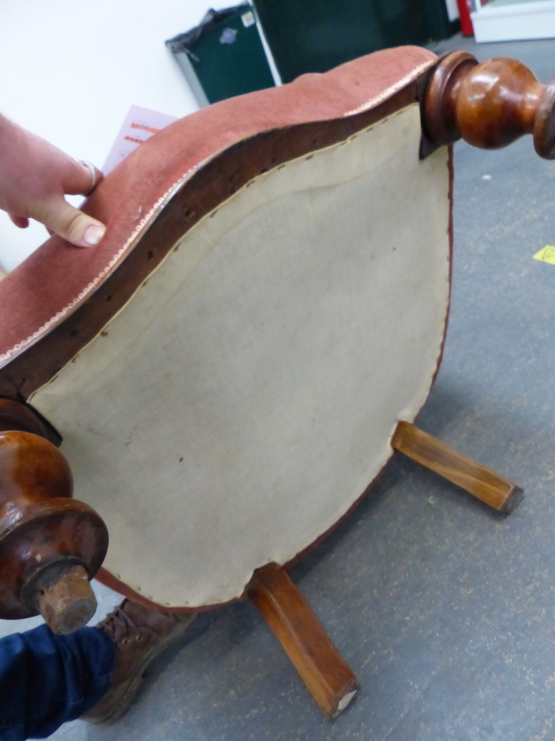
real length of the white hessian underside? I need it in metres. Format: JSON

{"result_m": 0.520}

